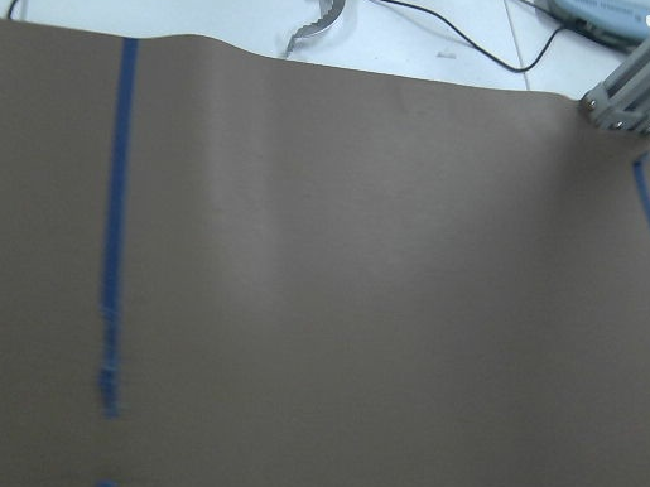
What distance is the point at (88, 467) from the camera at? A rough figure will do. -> 294 mm, roughly.
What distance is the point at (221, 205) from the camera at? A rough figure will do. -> 375 mm, roughly.
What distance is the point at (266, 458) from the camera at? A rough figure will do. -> 317 mm, roughly.
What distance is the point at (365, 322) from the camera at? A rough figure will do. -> 365 mm, roughly.
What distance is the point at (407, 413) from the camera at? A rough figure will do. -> 347 mm, roughly.
